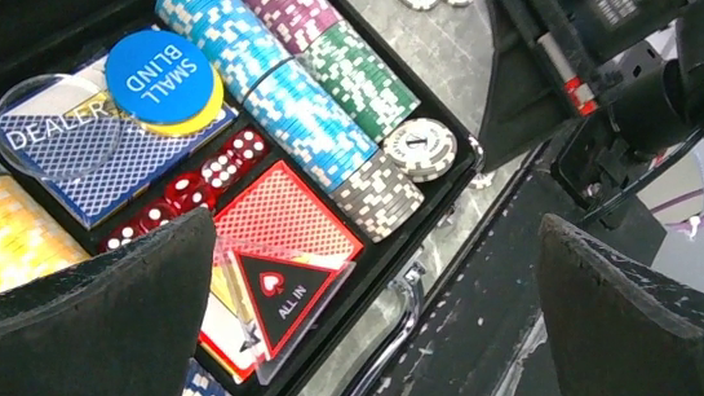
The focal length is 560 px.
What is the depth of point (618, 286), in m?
0.10
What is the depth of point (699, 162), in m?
0.51
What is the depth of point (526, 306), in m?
0.37
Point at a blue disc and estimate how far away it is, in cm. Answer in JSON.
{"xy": [160, 80], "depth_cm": 27.2}
